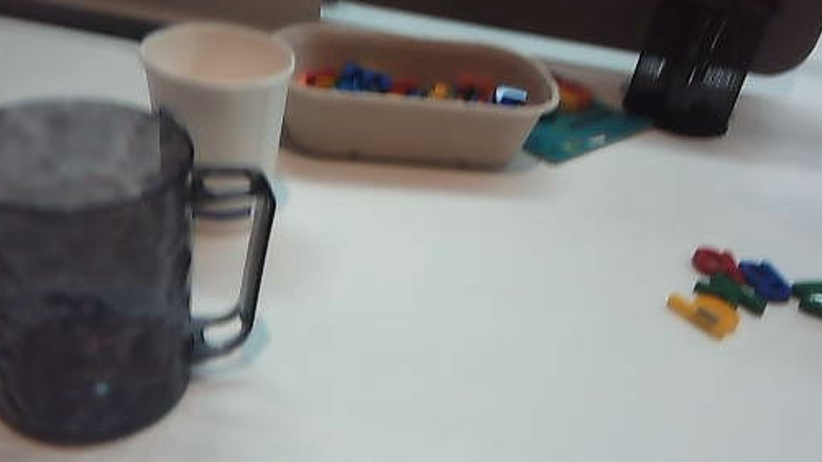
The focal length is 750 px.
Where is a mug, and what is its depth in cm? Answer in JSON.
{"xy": [86, 250], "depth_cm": 22.1}
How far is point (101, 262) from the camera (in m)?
0.226
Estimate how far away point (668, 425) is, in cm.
31.7
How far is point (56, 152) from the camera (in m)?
0.276
